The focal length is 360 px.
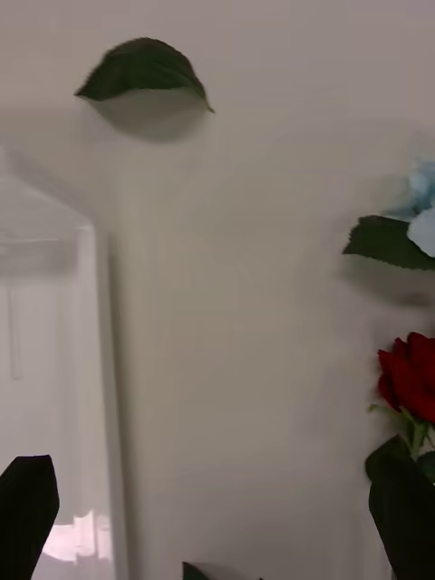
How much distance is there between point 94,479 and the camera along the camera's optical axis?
265 mm

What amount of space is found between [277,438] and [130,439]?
0.118 m

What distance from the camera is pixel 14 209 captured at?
284 mm

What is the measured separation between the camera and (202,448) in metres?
0.285

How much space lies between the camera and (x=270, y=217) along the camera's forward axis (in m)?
0.302

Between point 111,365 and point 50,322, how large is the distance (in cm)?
5.8

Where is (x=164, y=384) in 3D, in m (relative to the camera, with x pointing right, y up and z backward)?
(-0.041, -0.076, -0.285)

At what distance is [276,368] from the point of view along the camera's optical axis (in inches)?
11.57

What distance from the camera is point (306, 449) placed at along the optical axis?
0.292m

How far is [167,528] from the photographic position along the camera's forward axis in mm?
278

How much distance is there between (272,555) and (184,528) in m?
0.075

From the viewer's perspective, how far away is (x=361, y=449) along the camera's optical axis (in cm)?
29.6

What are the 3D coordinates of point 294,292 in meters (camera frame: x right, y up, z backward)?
(0.067, -0.002, -0.299)

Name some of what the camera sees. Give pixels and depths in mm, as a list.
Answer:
- single leaf (146,73): 275 mm

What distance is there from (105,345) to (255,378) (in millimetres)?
122
